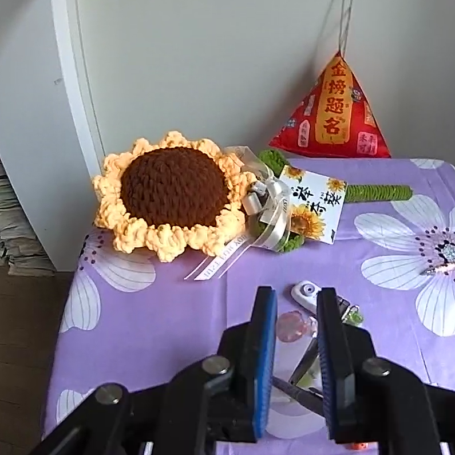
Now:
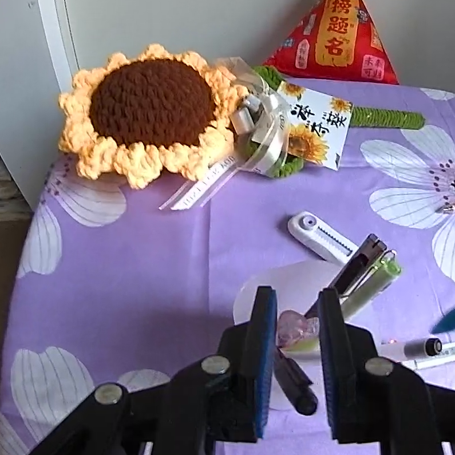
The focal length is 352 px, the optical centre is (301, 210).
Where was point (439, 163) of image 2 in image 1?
[425, 230]
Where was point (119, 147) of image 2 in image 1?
[149, 227]
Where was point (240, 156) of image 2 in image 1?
[250, 235]
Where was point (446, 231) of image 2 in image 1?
[429, 290]
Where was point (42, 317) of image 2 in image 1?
[85, 365]
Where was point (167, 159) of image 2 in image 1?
[190, 238]
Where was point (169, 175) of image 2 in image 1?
[191, 251]
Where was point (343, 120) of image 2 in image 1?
[338, 199]
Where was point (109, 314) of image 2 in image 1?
[144, 364]
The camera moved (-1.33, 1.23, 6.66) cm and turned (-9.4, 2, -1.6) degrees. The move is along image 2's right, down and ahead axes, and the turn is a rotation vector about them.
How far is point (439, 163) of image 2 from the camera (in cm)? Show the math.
In image 1: (425, 230)
Lens distortion: too large to triangulate
Depth: about 40.6 cm
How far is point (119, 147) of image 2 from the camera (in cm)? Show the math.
In image 1: (149, 227)
Lens distortion: too large to triangulate
Depth: about 28.9 cm
